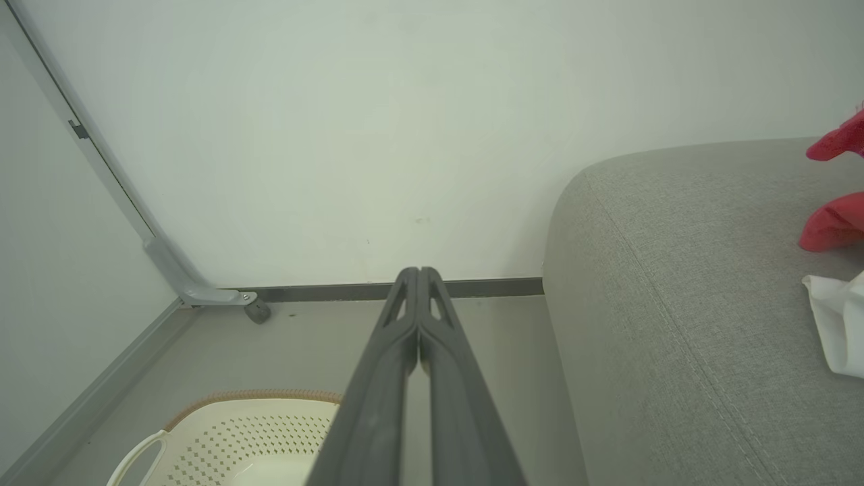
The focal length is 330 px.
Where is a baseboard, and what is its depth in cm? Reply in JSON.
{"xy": [172, 322], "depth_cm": 79.0}
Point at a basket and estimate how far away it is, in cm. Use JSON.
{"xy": [244, 439], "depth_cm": 49.1}
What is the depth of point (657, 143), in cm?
50.9
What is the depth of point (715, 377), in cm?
19.9
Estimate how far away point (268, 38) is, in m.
0.49
